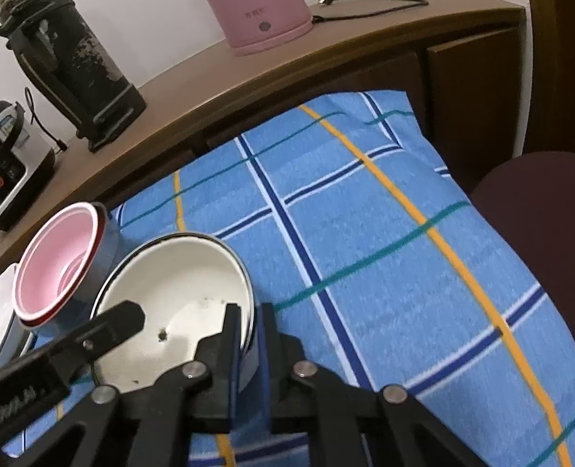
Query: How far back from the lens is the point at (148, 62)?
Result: approximately 55 cm
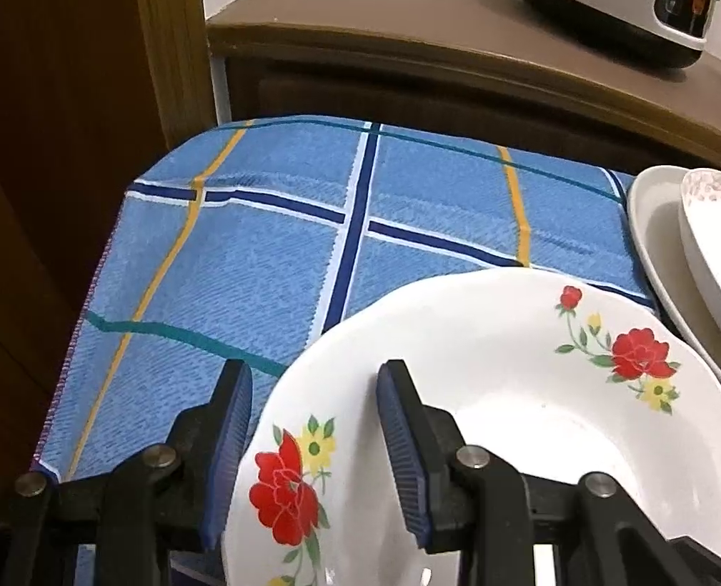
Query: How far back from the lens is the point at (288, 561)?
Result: approximately 9 cm
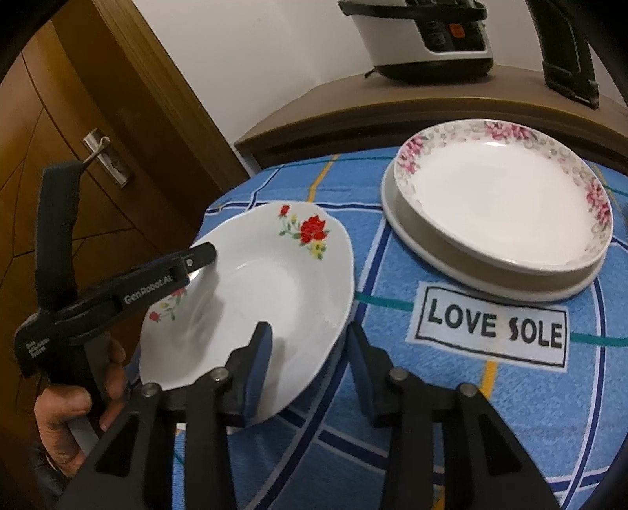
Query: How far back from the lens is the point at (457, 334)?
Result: approximately 10 cm
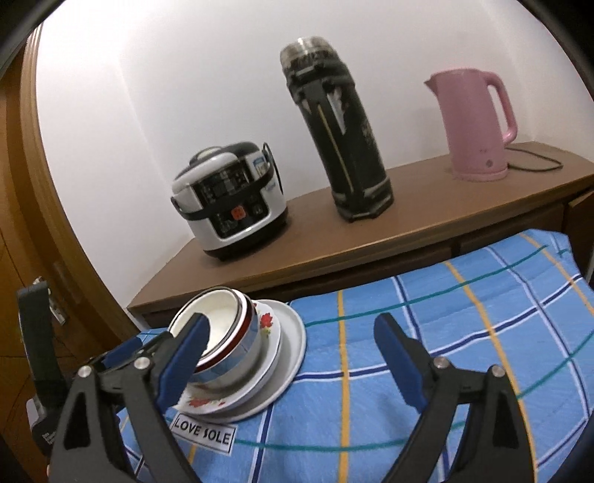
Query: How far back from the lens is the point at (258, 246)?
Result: approximately 45 cm
